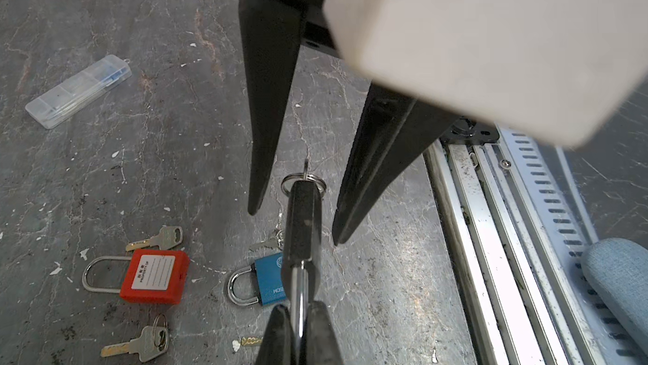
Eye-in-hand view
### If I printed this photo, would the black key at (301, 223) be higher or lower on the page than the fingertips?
Higher

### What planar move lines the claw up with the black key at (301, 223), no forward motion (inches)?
Right: 0.1 in, up: 0.9 in

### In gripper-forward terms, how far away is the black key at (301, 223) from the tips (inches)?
0.7 in

